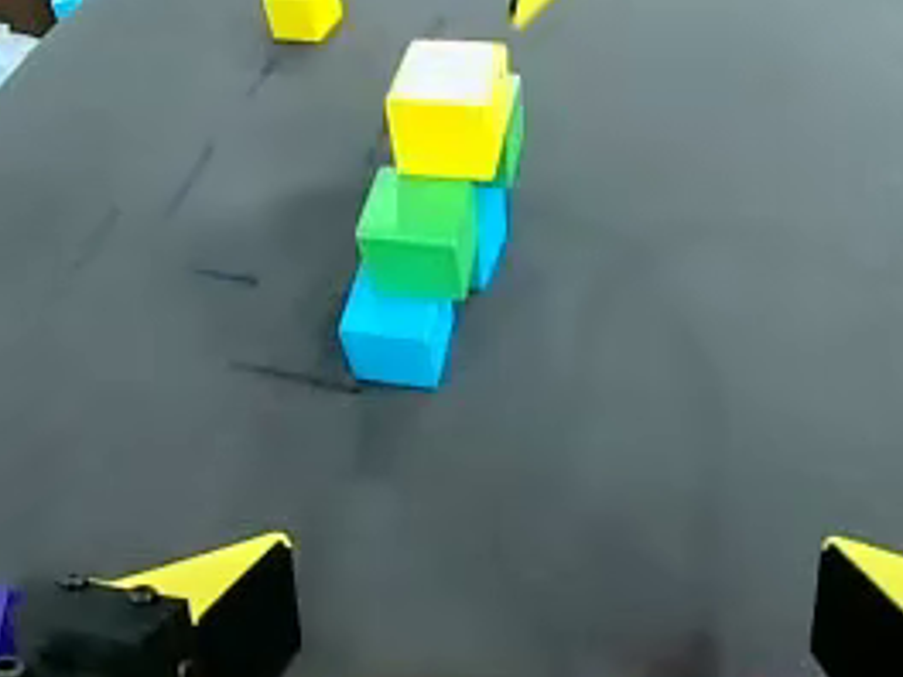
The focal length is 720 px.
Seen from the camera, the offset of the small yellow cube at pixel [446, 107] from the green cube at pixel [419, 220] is 1.0 cm to the right, 3.0 cm up and 1.3 cm back.
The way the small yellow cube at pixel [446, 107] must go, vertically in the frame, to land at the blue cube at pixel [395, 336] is down.
